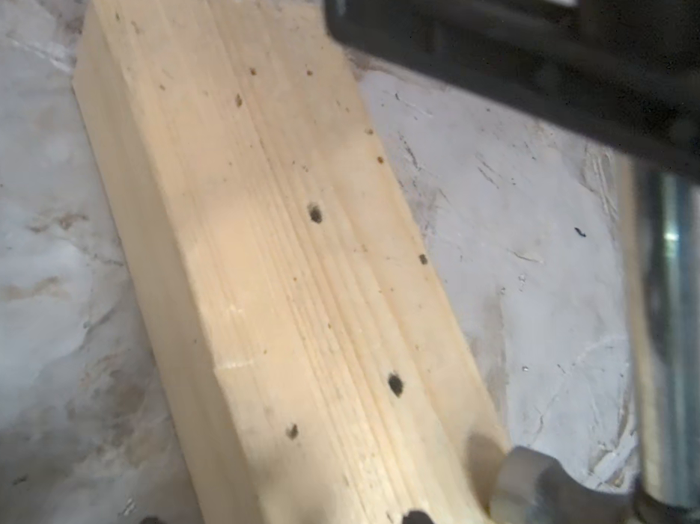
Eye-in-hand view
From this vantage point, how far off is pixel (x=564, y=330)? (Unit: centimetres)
24.9 cm
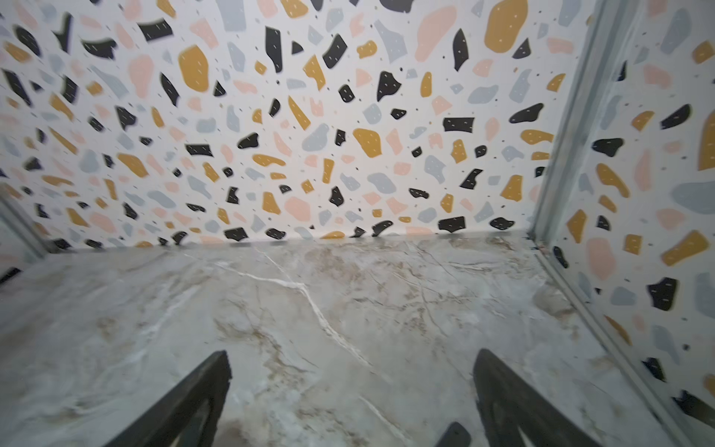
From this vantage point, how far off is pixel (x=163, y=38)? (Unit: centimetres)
40.9 cm
